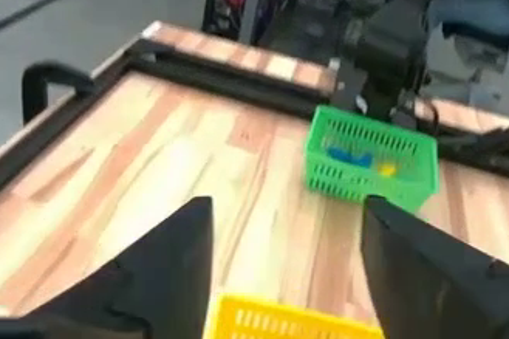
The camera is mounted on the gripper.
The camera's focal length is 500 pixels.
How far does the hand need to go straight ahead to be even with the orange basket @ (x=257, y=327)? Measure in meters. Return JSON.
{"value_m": 0.216}
